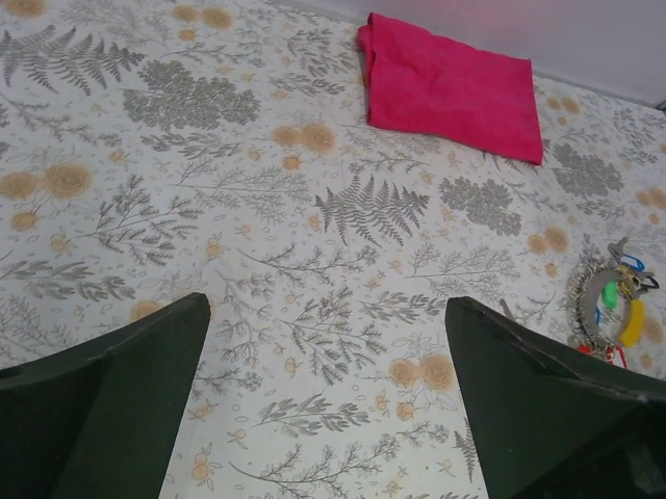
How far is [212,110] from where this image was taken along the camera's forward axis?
47.8 centimetres

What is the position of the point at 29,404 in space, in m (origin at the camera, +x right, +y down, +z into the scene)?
(-0.048, 0.024, 0.063)

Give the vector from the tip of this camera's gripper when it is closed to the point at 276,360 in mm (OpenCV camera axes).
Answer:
(-53, 83, 240)

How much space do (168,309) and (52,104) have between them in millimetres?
420

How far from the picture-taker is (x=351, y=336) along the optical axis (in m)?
0.421

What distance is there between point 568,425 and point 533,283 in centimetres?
50.0

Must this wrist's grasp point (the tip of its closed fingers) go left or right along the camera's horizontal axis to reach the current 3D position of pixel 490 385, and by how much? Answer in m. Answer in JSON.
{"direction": "right", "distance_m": 0.047}

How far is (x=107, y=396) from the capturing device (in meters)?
0.084

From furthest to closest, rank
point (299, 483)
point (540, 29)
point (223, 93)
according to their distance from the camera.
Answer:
1. point (540, 29)
2. point (223, 93)
3. point (299, 483)

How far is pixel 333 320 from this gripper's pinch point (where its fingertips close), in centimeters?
27.8

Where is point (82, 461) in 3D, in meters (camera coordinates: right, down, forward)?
(-0.048, 0.039, 0.076)

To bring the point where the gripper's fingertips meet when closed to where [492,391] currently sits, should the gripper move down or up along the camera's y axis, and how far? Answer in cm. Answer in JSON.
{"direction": "down", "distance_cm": 1.9}

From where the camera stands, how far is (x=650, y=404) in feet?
0.182

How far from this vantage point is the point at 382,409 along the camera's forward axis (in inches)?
15.84

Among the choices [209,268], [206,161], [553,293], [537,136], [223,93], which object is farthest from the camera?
[537,136]

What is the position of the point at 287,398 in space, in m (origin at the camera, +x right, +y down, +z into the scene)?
(-0.045, 0.135, 0.378)

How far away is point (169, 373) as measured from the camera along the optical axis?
0.115 meters

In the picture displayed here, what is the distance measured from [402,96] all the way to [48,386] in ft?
1.851

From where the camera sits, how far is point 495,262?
52.0cm

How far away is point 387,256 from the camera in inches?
18.62

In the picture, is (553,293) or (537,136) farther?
(537,136)

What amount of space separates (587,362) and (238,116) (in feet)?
1.553

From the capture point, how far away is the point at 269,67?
0.532 m

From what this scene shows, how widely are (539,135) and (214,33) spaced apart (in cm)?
49.6

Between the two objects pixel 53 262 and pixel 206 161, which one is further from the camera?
pixel 206 161

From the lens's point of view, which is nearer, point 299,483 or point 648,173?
point 299,483

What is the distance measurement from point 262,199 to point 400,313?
0.652 ft
